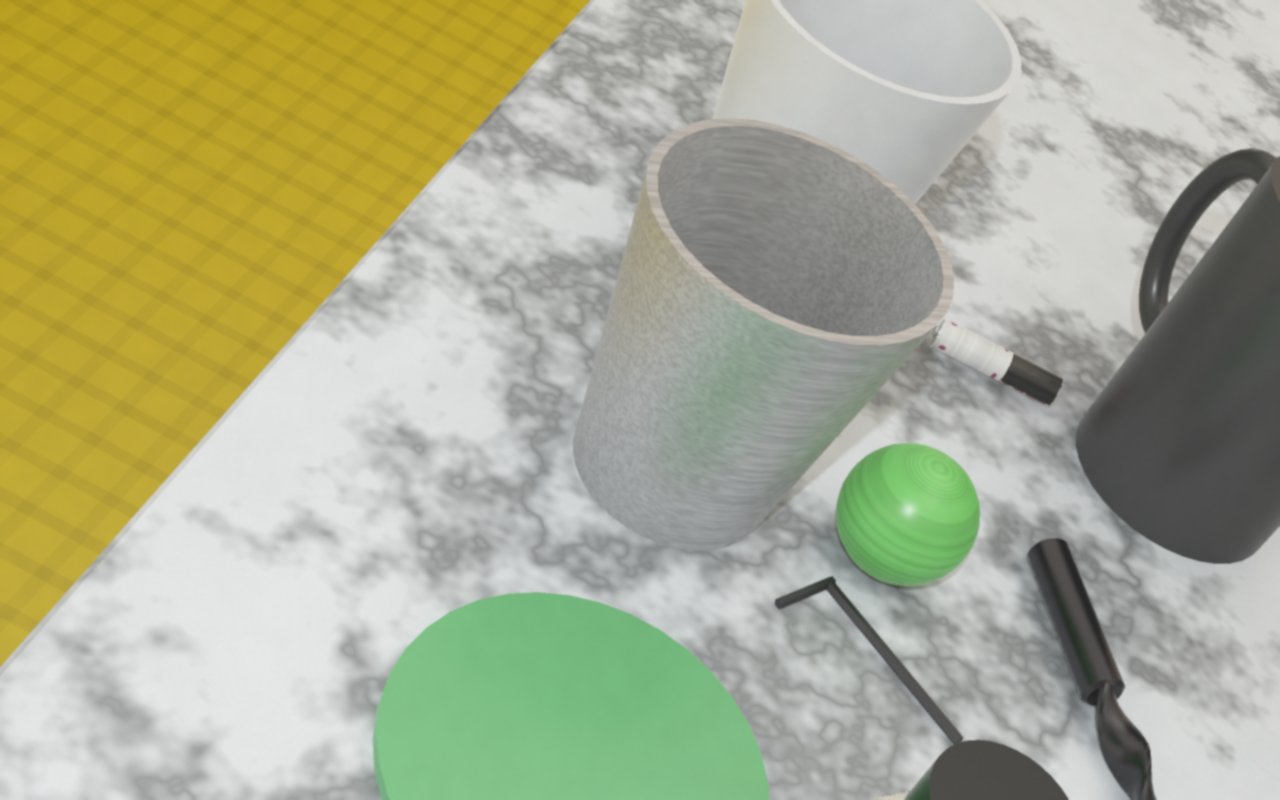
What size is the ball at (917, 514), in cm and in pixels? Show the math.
Actual size: about 3.9 cm
Opposite edges: (836, 514), (979, 514)
Size in pixels = 979 - 836 = 143 px
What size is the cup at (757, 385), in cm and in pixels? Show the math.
Actual size: about 11.3 cm
Opposite edges: (713, 549), (824, 141)
Size in pixels = sqrt((824 - 713)^2 + (549 - 141)^2) = 423 px
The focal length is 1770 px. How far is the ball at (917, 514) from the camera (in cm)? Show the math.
Distance = focal length * actual size / size in pixels = 1770 * 3.9 / 143 = 48.3 cm
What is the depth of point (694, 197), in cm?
47.2
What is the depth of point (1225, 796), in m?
0.49
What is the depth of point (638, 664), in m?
0.44
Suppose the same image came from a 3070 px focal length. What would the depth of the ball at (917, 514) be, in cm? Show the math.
Distance = focal length * actual size / size in pixels = 3070 * 3.9 / 143 = 83.7 cm
